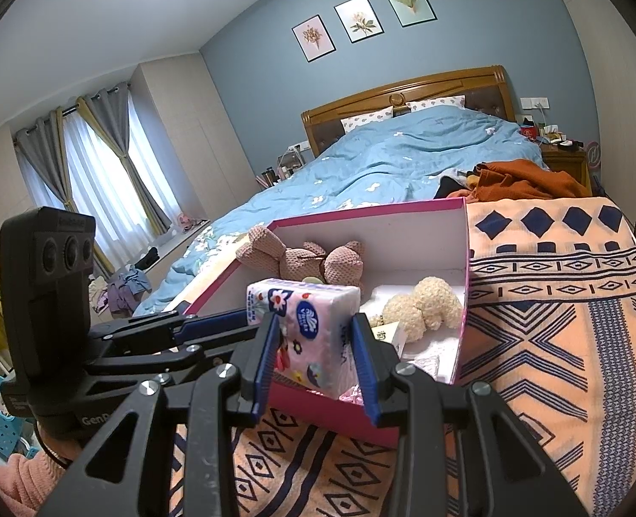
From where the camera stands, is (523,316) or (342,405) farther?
(523,316)

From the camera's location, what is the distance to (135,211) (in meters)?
2.006

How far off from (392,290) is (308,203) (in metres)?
0.997

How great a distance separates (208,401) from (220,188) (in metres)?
2.635

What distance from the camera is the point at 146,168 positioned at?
204.3 cm

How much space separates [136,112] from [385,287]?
284.2 centimetres

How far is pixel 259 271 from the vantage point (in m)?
0.356

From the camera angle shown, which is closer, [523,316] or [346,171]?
[523,316]

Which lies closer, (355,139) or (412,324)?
(412,324)

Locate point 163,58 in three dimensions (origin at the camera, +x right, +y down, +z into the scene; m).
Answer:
(-1.486, -1.932, 1.639)

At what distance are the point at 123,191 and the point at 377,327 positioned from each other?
2569mm

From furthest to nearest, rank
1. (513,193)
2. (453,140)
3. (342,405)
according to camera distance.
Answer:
1. (453,140)
2. (513,193)
3. (342,405)

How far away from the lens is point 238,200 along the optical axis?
2.590m

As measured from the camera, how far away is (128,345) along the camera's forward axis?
13.6cm

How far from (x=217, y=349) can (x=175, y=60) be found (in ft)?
9.542

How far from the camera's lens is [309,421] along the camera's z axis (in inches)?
8.55

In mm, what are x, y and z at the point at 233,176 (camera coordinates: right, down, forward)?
(-871, -841, 2506)

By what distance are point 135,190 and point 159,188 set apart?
281 millimetres

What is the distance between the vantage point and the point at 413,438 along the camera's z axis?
0.051 m

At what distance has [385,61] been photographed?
1.444 metres

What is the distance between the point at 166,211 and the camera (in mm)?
2278

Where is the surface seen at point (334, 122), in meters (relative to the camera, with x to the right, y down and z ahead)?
(0.133, -1.092, 1.904)

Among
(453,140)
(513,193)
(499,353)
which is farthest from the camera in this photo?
(453,140)
